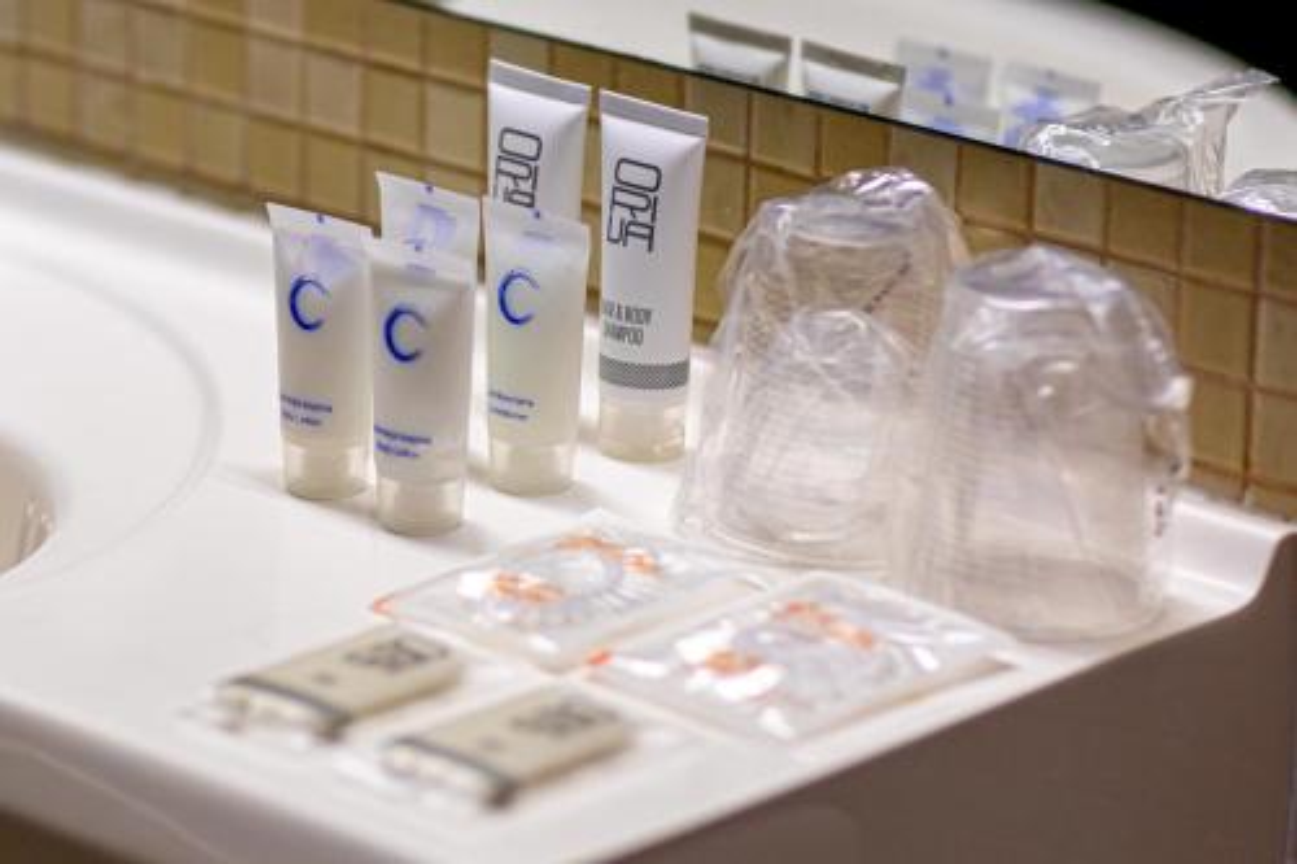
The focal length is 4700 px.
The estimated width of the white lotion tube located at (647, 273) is 0.03 m.
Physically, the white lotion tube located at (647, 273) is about 0.12 m in length.
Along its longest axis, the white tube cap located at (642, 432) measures 0.03 m.
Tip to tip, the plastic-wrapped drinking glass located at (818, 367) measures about 0.12 m.
